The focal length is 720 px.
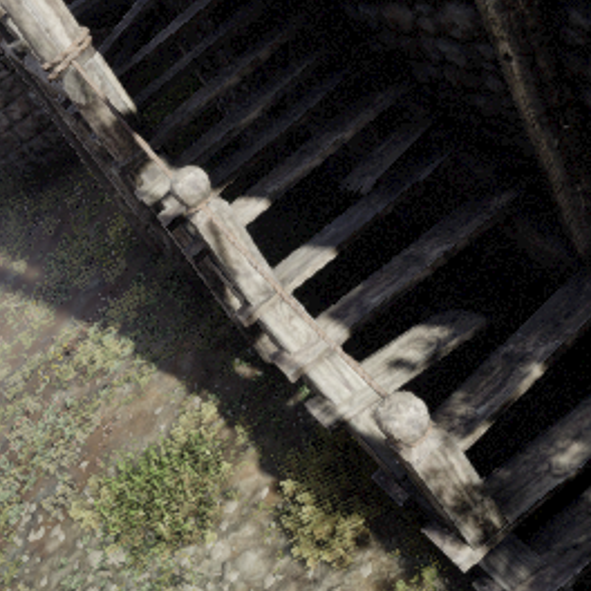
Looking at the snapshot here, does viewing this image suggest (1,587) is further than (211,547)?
Yes

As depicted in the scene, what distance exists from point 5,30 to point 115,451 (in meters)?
4.90

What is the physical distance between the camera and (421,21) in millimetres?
5305

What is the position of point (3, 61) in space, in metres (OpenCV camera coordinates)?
(-6.66, -5.29, 15.63)

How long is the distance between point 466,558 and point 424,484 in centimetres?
77

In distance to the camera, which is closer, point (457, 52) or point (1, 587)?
point (457, 52)

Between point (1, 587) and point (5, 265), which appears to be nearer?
point (1, 587)

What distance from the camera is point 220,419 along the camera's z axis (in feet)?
25.4

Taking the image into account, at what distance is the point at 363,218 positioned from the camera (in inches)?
227

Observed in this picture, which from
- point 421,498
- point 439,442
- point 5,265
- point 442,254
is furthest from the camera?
point 5,265

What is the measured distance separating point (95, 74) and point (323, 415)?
3.28 meters

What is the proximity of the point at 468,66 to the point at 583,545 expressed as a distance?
10.7ft

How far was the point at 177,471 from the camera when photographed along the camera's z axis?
7.34 meters

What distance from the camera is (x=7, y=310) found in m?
14.1

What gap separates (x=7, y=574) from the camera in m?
7.65

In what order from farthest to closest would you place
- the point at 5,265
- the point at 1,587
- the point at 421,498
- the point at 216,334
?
the point at 5,265, the point at 216,334, the point at 1,587, the point at 421,498

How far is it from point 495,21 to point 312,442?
4.09 metres

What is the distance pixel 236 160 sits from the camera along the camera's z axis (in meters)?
6.09

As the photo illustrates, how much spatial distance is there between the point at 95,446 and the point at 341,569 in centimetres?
409

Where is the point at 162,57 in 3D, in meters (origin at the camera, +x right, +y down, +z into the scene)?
(-3.39, -5.92, 17.69)

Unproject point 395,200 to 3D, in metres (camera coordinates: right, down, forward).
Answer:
(0.74, -0.73, 5.74)

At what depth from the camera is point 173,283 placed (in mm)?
10503

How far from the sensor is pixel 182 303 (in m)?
9.94
